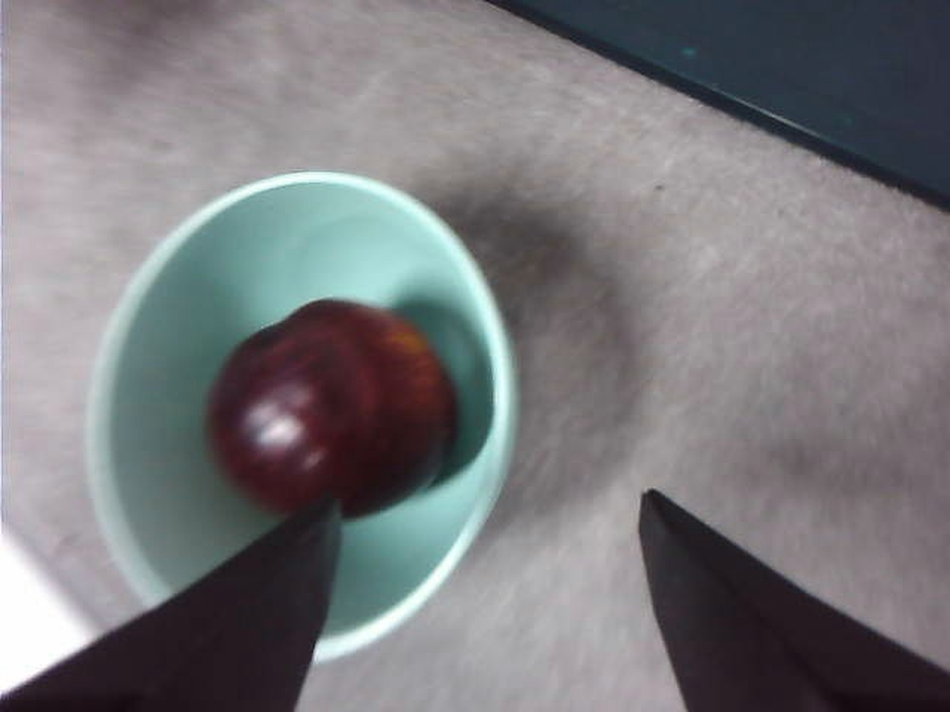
1. Along the approach vector, what's the offset from the TCP to the dark maroon plum? Give it in millimeters. No need to be exact. Answer in a sentence.
In the gripper's forward direction, the gap from the tips to the dark maroon plum measures 44 mm.
2. How far to the side of the end effector does the dark maroon plum lie? Give it in millimeters. No need to be exact. Answer in a sentence.
Laterally, the dark maroon plum lies away from the gripper tips by 38 mm to the left.
3. Estimate the straight-line distance from the gripper tips to the pale green bowl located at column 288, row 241. Give it in millimeters. No need to be exact. Answer in a sentence.
The straight-line distance between the gripper tips and the pale green bowl is 109 mm.
